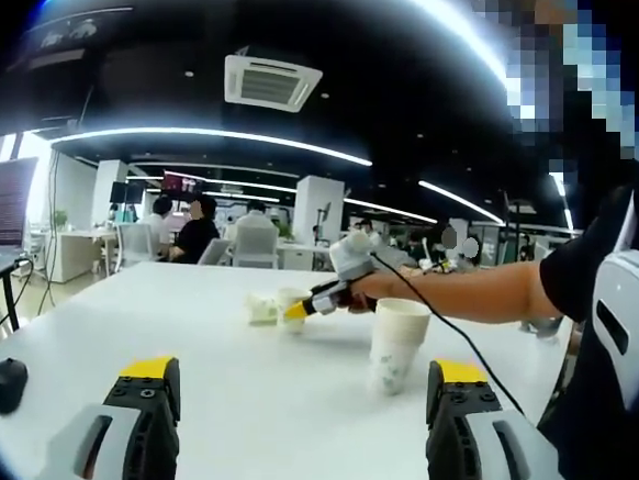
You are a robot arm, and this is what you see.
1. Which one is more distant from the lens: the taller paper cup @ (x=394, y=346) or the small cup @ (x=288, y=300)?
the small cup
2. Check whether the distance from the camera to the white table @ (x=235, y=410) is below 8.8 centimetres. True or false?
false
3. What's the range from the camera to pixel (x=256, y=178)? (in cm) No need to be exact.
597 centimetres
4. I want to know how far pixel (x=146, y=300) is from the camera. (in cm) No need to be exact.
45 centimetres
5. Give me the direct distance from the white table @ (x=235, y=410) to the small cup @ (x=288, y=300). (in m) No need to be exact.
0.24 metres
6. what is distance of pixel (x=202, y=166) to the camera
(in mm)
5484 millimetres
